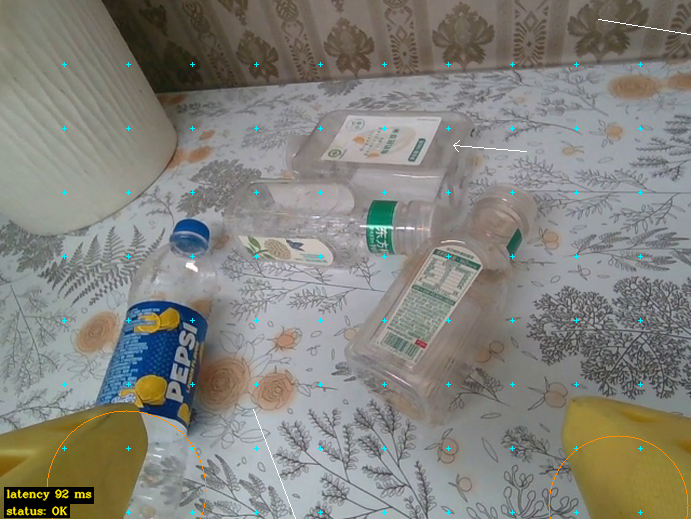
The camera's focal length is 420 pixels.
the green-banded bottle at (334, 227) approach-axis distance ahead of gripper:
0.214m
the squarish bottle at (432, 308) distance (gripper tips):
0.142m
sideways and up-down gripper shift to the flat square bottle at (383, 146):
0.029m to the right, 0.010m up
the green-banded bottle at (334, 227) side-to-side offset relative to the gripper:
0.009m to the left
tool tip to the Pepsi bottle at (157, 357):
0.209m
